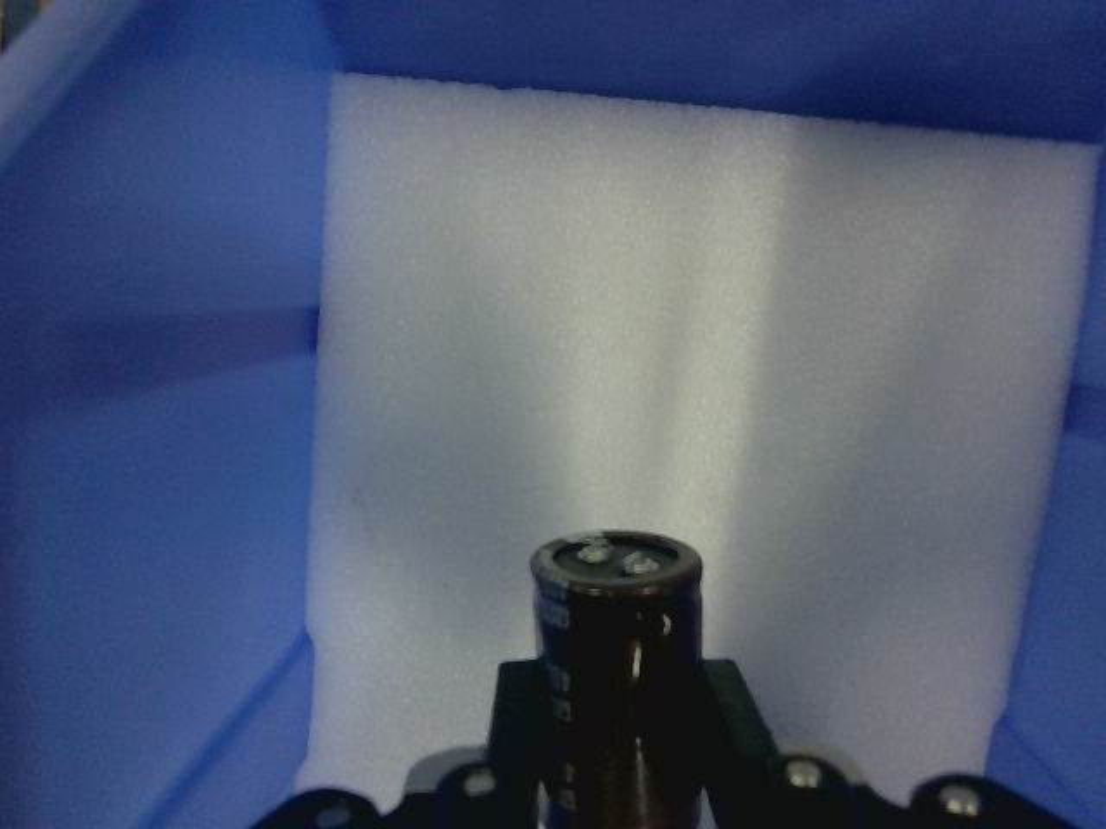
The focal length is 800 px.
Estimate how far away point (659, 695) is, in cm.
13.4
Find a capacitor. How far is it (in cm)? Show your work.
Location: (616, 596)
Endpoints: (546, 679), (697, 679)
Apparent span = 697 - 546 = 151 px
Actual span ~ 2.6 cm
Distance from the camera = focal length * actual span / apparent span = 800 * 2.6 / 151 = 13.8 cm
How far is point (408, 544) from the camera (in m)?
0.198
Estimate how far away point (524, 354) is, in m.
0.190
